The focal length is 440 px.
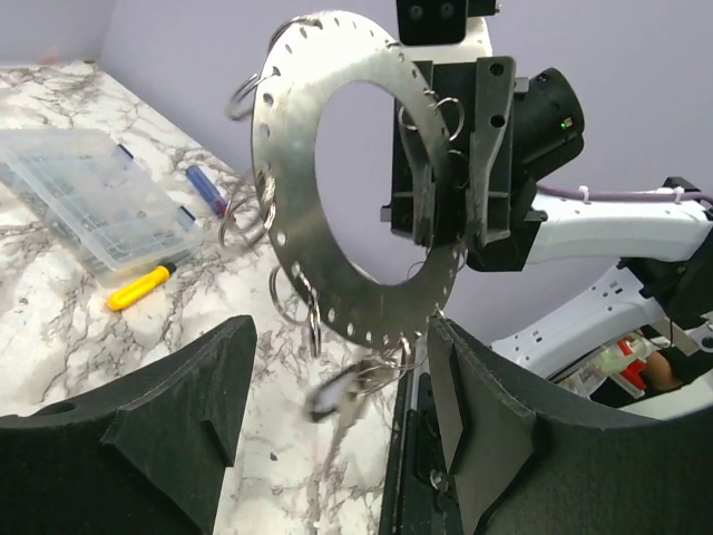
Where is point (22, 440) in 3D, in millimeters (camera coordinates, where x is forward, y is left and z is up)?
(49, 39, -19)

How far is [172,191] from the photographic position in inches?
25.18

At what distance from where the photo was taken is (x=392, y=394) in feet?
2.10

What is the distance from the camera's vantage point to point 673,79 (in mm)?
623

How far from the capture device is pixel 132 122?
692 mm

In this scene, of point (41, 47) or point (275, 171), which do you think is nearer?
point (275, 171)

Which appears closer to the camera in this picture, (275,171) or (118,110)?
(275,171)

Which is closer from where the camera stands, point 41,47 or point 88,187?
point 88,187

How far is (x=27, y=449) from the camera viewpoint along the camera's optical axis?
0.05 metres

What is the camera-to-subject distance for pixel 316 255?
15.0 centimetres

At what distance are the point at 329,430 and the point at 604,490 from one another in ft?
1.63

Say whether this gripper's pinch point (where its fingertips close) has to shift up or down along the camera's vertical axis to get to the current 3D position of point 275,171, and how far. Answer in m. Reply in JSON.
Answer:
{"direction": "up", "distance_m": 0.051}

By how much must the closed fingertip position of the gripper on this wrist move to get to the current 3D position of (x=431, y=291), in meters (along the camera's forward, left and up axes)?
(0.059, -0.041, 0.010)

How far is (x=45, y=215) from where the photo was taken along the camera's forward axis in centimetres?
45.2

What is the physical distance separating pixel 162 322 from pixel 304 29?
40.0cm

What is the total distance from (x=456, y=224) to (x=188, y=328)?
0.37 metres

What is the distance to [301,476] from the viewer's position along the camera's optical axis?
45.0 cm

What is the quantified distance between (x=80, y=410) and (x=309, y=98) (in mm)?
118

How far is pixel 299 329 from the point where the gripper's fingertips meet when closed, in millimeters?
469

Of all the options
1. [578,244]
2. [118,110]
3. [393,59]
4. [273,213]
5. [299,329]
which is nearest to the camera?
[273,213]

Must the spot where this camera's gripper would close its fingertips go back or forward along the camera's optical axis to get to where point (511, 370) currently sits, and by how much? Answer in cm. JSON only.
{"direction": "back", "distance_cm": 5.3}

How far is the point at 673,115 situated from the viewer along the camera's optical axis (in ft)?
2.11

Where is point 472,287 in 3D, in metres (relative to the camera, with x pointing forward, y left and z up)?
(0.864, -0.223, -0.028)

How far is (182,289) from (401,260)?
17.44 inches

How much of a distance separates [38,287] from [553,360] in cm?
55.6

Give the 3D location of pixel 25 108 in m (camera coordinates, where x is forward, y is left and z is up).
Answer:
(0.564, 0.438, 0.214)

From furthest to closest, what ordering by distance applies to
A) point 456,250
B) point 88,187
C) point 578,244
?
point 88,187, point 578,244, point 456,250
